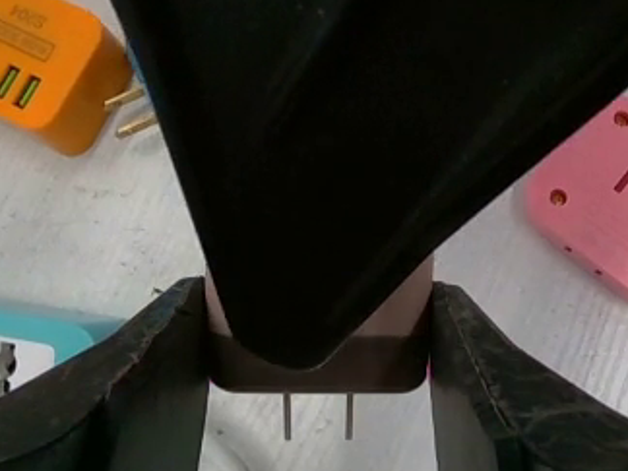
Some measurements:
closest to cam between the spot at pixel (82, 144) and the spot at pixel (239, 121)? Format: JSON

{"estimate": "spot at pixel (239, 121)"}

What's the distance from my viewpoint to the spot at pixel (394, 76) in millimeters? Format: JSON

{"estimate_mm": 79}

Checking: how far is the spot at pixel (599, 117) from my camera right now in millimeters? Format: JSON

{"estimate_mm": 256}

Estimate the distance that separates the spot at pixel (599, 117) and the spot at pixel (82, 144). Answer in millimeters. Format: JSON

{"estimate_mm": 191}

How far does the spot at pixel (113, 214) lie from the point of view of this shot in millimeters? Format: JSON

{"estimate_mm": 293}

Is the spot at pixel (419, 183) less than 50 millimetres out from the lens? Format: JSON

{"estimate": false}

